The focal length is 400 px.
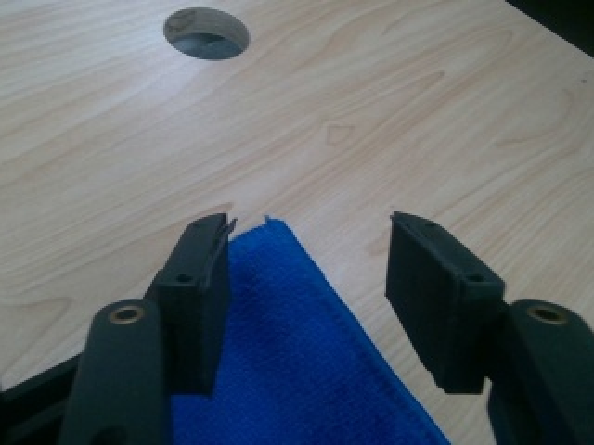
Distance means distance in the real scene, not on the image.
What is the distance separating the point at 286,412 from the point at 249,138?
4.88 inches

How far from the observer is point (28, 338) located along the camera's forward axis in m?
0.124

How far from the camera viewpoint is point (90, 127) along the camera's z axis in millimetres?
175

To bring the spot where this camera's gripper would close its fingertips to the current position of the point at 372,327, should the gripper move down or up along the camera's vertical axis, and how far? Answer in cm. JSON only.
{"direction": "down", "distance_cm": 3.4}

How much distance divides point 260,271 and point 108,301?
0.060m

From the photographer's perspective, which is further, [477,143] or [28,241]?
[477,143]

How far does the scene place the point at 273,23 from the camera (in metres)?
0.250

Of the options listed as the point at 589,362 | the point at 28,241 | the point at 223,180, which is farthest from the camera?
the point at 223,180

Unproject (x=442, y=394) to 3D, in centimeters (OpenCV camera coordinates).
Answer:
(5.3, 6.3, 15.1)

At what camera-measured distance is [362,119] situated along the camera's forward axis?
22.2 cm

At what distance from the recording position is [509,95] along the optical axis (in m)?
0.269

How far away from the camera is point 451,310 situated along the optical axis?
7.5 centimetres

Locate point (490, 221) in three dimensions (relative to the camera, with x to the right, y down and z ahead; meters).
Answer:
(0.094, 0.000, 0.204)

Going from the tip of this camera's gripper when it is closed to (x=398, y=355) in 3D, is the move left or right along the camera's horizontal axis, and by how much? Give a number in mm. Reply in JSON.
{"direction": "right", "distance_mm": 36}

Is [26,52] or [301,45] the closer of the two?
[26,52]

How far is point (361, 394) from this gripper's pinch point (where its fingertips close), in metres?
0.049

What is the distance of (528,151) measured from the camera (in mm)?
242

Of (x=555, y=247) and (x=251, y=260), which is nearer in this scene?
(x=251, y=260)

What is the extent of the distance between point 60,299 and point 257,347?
0.073 metres

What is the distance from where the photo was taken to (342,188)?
192 millimetres

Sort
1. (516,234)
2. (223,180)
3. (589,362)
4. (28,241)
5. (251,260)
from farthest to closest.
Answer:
(516,234) → (223,180) → (28,241) → (251,260) → (589,362)

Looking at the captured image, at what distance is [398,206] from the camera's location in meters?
0.195

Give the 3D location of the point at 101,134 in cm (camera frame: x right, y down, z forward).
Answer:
(-8.8, -4.0, 17.4)

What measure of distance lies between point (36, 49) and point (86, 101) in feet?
0.146

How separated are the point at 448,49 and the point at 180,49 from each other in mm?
180

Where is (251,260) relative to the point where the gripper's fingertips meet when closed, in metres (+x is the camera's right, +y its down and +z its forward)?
(-0.016, 0.005, 0.007)

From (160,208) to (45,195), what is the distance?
0.045 meters
